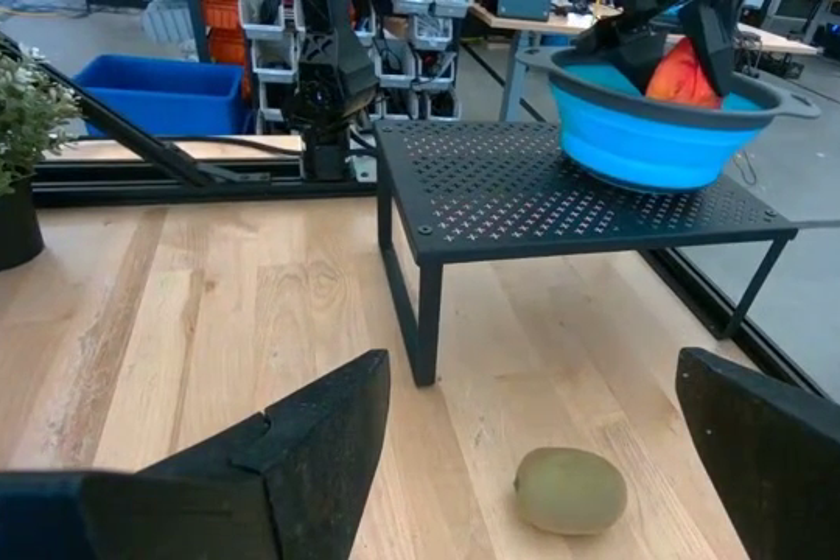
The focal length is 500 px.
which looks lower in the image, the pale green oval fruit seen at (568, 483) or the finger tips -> the pale green oval fruit seen at (568, 483)
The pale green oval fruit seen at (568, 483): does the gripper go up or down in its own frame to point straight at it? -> down
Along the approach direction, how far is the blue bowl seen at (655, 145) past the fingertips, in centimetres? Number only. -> 28.1
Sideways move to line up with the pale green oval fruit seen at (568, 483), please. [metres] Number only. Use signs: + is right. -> 0.042
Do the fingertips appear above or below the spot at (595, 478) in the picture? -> above
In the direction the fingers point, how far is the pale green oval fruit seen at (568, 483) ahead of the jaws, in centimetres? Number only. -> 14.9
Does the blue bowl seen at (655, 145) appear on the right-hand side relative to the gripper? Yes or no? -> yes
